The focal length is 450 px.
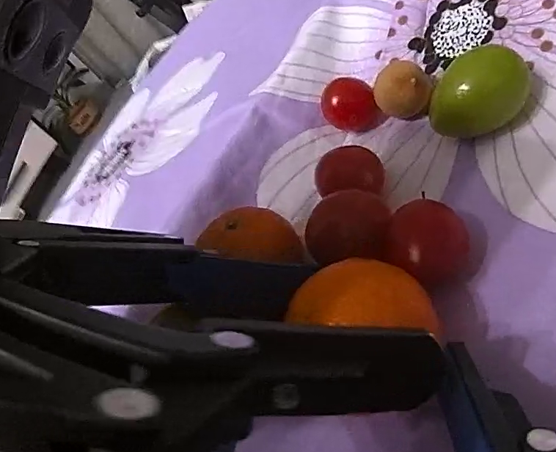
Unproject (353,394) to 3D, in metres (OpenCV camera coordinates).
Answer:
(0.014, 0.033, 0.082)

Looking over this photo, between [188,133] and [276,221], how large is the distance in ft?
0.580

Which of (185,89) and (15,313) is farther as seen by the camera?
(185,89)

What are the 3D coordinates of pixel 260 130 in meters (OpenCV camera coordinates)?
(-0.009, -0.047, 0.222)

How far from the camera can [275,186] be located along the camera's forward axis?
0.209 meters

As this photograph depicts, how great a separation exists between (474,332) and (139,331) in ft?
0.318

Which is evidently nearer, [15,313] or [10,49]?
[15,313]

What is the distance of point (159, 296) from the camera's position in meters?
0.141

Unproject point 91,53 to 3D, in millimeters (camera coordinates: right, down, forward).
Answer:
(-1034, -916, 2165)

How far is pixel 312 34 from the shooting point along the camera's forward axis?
9.73 inches

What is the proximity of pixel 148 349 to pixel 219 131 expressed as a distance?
0.652ft

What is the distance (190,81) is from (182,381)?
368 mm

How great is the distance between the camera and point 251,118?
22.5 cm

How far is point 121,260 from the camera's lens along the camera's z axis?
0.439ft

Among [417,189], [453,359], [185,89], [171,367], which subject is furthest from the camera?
[185,89]

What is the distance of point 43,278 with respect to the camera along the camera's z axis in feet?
0.394

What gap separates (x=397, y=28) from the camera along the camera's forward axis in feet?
0.720

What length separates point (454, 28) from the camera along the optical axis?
0.646 ft

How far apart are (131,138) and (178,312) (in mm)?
297

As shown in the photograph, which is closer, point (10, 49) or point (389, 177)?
point (10, 49)

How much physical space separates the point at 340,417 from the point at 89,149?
212.4 centimetres

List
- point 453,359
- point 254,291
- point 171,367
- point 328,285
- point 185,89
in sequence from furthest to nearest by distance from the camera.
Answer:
1. point 185,89
2. point 254,291
3. point 328,285
4. point 453,359
5. point 171,367

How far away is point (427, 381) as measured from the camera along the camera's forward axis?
0.291ft
